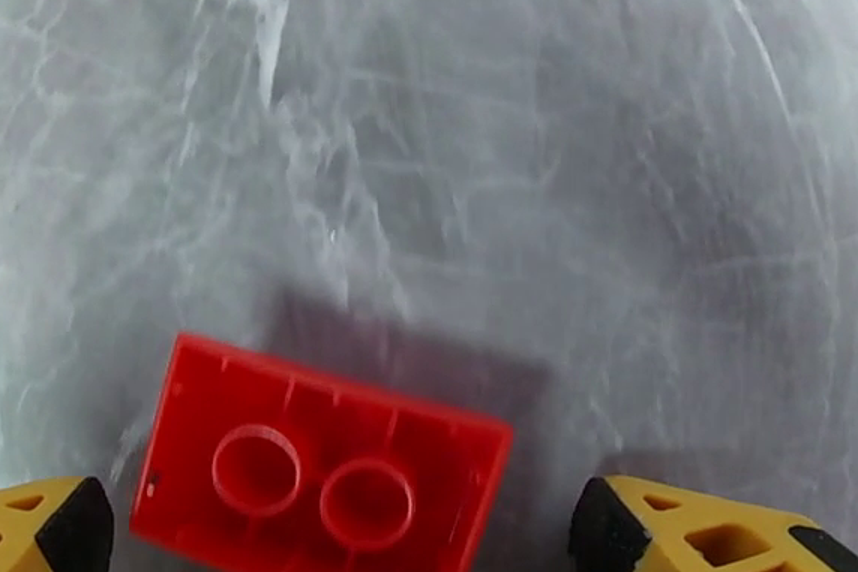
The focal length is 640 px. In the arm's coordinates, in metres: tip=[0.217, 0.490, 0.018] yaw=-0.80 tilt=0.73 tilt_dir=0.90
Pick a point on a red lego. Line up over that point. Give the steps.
Red lego: at (335, 493)
Where the gripper would land: (351, 518)
Error right in the image: about -0.002 m
Error up in the image: about 0.007 m
Image right, in the arm's axes = (cos(yaw), sin(yaw)) = (cos(-0.80), sin(-0.80)) = (0.697, -0.717)
Image up, in the arm's axes = (-sin(yaw), cos(yaw)) = (0.717, 0.697)
Move = error right * image right + error up * image up = -0.002 * (0.697, -0.717) + 0.007 * (0.717, 0.697) = (0.004, 0.006) m
Goal = tip + move = (0.217, 0.490) + (0.004, 0.006) = (0.221, 0.496) m
Length of the move = sqrt(0.004^2 + 0.006^2) = 0.007 m
Lined up to begin with (within 0.02 m)? 0.007 < 0.02, so yes
